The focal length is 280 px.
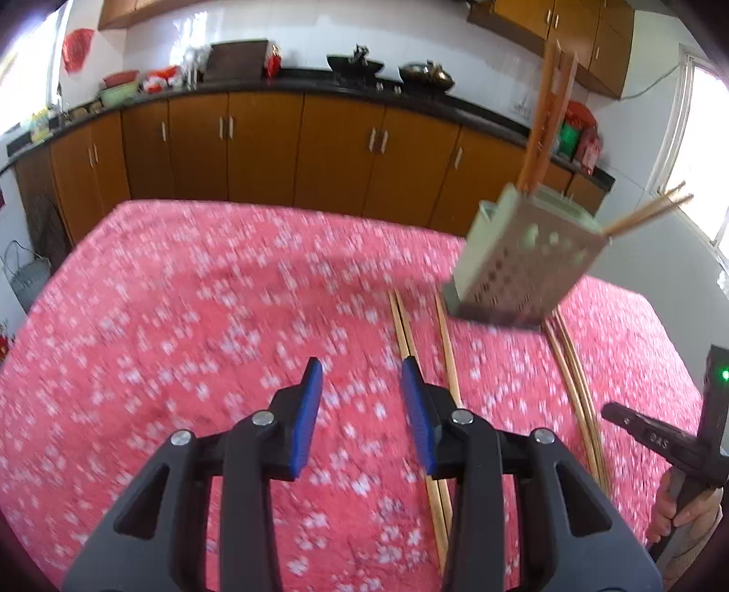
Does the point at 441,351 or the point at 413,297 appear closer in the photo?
the point at 441,351

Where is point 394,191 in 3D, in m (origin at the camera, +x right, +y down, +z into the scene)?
(0.166, -0.545, 1.373)

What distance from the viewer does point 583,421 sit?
194 millimetres

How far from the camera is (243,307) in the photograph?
0.742ft

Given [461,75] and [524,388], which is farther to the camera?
[461,75]

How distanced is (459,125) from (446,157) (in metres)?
0.187

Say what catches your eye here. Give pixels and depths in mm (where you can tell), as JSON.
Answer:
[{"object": "lidded pot", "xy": [426, 75], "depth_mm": 1067}, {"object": "dark countertop", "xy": [410, 98], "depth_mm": 1111}, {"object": "wok", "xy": [356, 63], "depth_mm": 1001}, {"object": "window", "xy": [702, 150]}]

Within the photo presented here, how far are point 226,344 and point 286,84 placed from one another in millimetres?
1313

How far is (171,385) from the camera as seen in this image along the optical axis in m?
0.160

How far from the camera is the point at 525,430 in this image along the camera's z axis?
18.7 centimetres

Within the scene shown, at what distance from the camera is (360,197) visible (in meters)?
1.397

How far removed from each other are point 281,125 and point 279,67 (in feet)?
2.051

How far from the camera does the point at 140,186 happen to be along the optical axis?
1.226 m

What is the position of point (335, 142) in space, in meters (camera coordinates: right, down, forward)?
(-0.130, -0.733, 1.182)

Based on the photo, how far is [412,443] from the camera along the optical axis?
17.2cm

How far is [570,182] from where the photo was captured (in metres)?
1.237

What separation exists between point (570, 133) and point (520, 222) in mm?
1996
